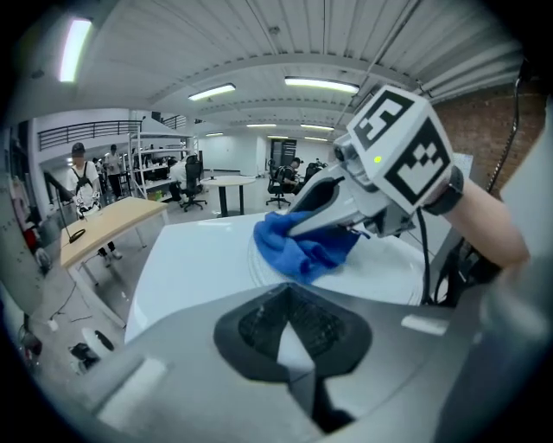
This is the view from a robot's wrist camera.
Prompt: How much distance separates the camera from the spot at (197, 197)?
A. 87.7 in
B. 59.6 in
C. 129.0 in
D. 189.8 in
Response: C

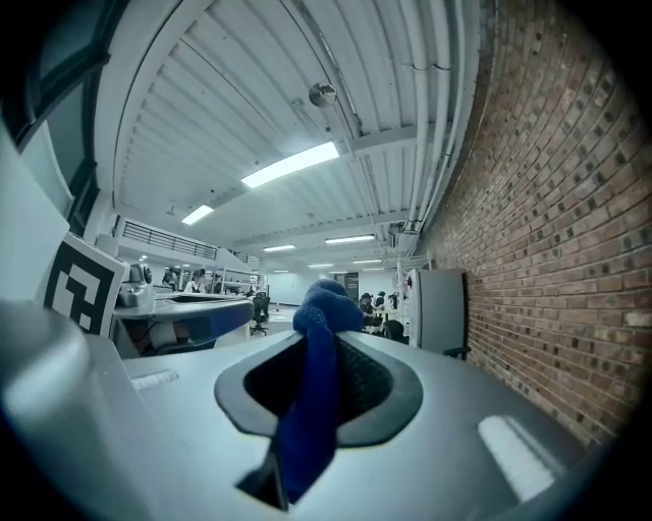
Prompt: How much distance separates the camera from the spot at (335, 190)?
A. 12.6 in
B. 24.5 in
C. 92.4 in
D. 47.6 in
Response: C

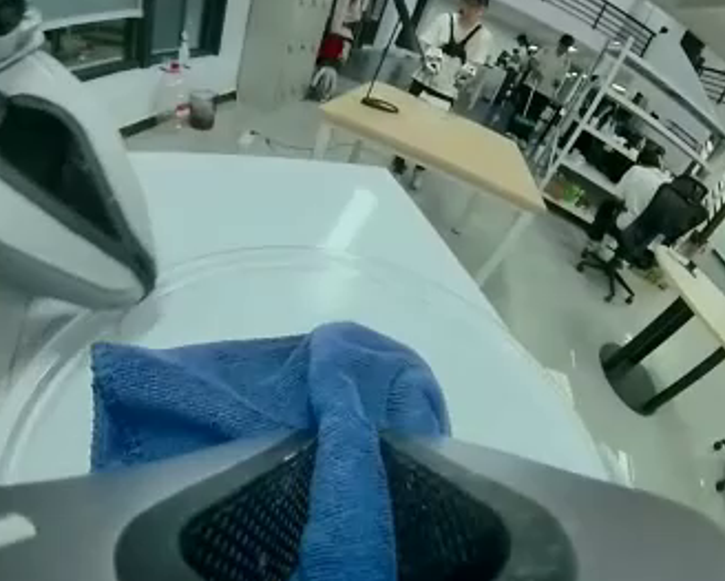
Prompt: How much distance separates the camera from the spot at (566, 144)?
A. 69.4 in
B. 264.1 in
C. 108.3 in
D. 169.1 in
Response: C

